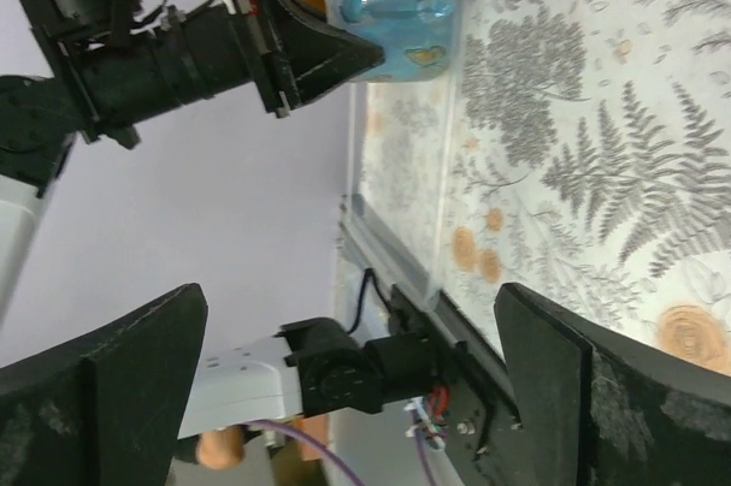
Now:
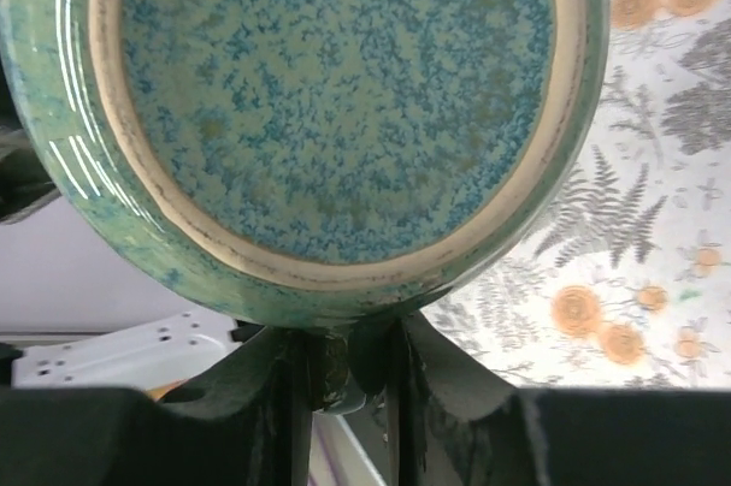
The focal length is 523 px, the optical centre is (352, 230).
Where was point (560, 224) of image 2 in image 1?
[647, 212]
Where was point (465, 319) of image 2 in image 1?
hidden
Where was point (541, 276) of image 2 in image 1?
[633, 290]
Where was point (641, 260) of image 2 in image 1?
out of view
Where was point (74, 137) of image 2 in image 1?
out of view
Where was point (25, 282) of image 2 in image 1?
hidden
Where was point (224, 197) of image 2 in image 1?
out of view
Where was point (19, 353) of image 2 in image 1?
hidden
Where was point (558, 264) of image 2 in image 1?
[654, 272]
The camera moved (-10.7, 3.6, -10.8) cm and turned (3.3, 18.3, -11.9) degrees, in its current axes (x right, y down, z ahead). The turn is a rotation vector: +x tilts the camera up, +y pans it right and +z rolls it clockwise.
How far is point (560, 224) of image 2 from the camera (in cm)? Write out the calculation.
Same point in image 1: (647, 212)
Lens distortion: small
With the camera's turn undone = (647, 212) rotated by (-3.3, -18.3, 11.9) degrees = (451, 281)
Parallax in x = 451 - 560 = -109 px
Pixels from centre = 451 - 352 = 99 px
Depth = (focal length * move right - pixels from centre * move ahead) / parallax = (523 * (-10.7) - 99 * (-10.8)) / (-109) = (-5596.1 - (-1069.2)) / (-109) = -4526.9 / (-109) = 41.5 cm
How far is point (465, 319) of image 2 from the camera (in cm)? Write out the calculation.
Same point in image 1: hidden, so can't triangulate
Depth: about 48.3 cm
